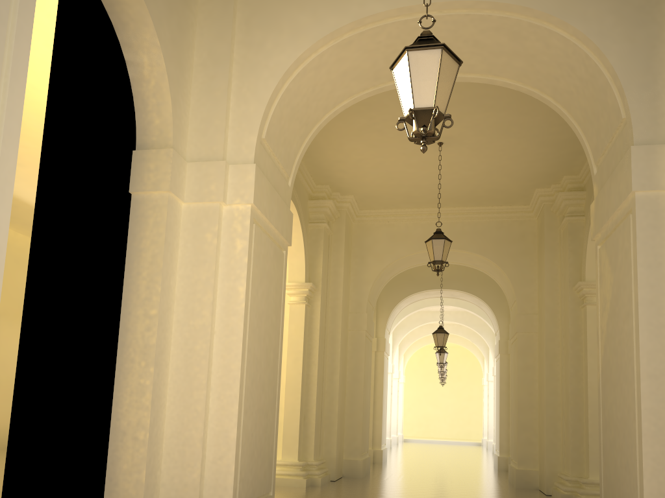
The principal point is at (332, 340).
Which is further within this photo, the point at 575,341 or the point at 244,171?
the point at 575,341

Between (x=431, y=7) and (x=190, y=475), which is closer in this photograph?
(x=190, y=475)

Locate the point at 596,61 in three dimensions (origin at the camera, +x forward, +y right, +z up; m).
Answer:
(5.49, 2.55, 2.68)

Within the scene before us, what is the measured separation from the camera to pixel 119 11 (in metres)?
5.15

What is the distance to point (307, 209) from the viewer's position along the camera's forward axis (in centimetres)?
1264

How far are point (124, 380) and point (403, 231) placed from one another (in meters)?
10.1

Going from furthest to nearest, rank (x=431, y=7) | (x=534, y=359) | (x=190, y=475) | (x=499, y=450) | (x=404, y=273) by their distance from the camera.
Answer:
1. (x=404, y=273)
2. (x=499, y=450)
3. (x=534, y=359)
4. (x=431, y=7)
5. (x=190, y=475)

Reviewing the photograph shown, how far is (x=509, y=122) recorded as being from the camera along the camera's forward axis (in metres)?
9.79

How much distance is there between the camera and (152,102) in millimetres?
5588

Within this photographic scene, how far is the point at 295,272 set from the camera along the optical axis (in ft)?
40.2

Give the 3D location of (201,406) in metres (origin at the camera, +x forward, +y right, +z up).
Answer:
(5.48, -1.26, -0.65)

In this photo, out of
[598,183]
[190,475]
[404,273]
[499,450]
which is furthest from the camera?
[404,273]

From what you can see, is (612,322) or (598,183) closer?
(612,322)

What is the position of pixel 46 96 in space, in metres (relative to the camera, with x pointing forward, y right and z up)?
(9.77, -4.92, 4.18)

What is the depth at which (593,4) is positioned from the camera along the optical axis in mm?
5381

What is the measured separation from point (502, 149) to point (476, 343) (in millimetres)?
20620

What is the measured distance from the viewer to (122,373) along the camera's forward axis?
211 inches

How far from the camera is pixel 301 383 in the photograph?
473 inches

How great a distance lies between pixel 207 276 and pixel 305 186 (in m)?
7.24

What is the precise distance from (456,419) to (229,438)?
35.3 meters

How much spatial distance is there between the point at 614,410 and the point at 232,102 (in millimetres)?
5000

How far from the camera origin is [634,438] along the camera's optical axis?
4.98m

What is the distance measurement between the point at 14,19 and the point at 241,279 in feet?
10.6
